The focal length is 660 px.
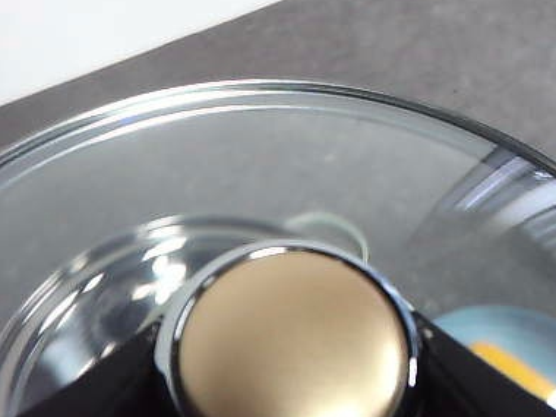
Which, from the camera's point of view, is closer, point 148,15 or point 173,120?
point 173,120

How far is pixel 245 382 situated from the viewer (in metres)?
0.098

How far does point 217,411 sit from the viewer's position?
9.5 cm

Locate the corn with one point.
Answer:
(534, 379)

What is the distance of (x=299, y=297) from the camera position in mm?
107

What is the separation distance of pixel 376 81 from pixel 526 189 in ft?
2.068

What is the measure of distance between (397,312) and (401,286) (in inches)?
3.17

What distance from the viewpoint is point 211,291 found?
0.355ft

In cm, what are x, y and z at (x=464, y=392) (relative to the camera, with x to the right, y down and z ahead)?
(2.7, 2.7, 9.6)

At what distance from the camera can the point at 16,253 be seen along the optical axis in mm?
182

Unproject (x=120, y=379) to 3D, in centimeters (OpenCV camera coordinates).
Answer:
(-2.4, 2.6, 10.2)

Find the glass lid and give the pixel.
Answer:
(103, 231)

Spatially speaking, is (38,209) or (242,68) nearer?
(38,209)

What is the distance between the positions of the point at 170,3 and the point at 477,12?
41.3cm

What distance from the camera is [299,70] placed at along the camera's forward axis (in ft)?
2.675

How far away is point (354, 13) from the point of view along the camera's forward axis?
0.907 meters

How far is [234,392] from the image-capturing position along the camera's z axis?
0.097m

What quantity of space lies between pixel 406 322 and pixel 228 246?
0.294 feet

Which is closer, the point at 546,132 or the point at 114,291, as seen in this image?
the point at 114,291
